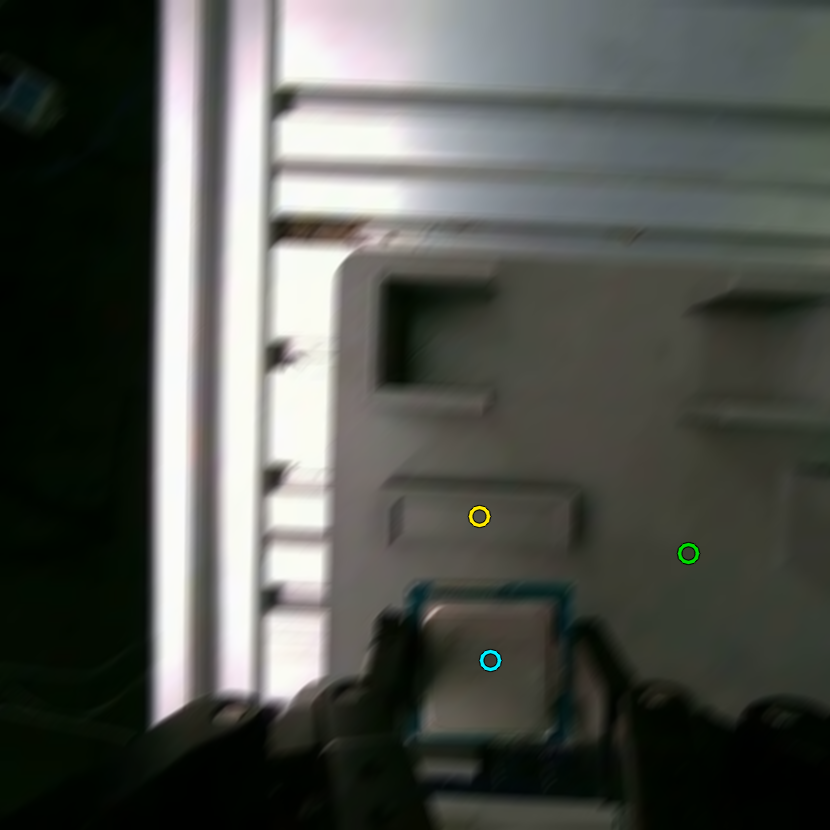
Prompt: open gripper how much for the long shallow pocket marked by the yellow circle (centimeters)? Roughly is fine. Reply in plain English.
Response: 2 centimetres, roughly.

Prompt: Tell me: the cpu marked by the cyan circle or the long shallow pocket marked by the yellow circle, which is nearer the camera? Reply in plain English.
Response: Pretty sure it's the cpu.

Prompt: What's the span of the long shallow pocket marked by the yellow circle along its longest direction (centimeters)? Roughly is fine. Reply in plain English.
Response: I'd put the long shallow pocket marked by the yellow circle at 6 centimetres.

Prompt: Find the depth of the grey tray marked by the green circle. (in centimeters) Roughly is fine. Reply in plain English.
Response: Its depth is about 22 centimetres.

